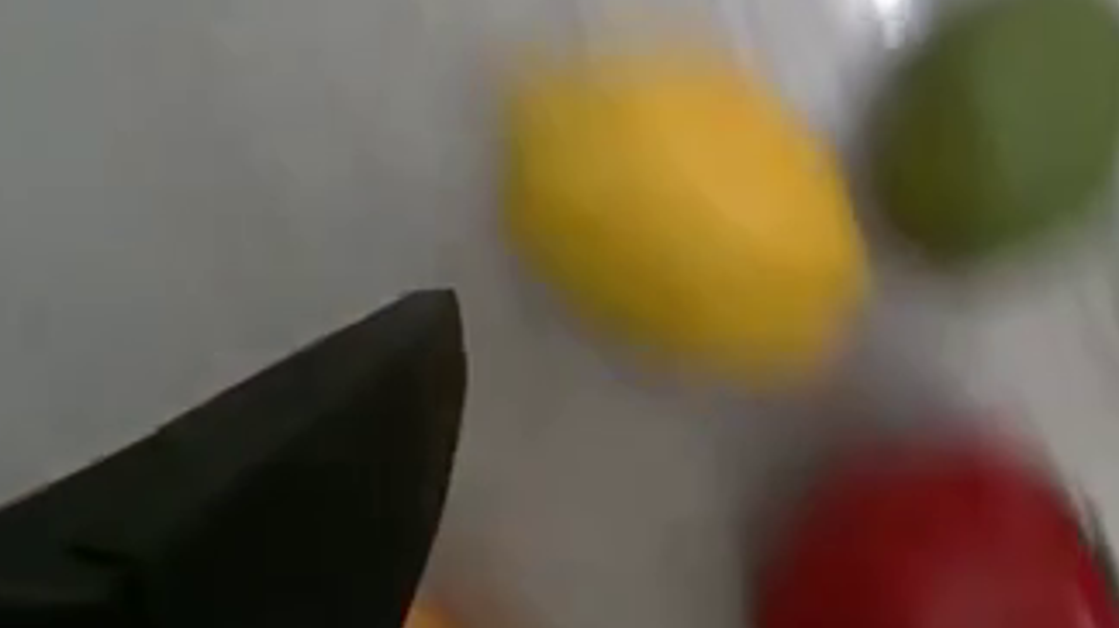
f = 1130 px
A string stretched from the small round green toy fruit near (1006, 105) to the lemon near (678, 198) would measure 2.3 inches.
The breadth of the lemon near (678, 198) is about 2.0 inches.
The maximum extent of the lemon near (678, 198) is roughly 2.8 inches.
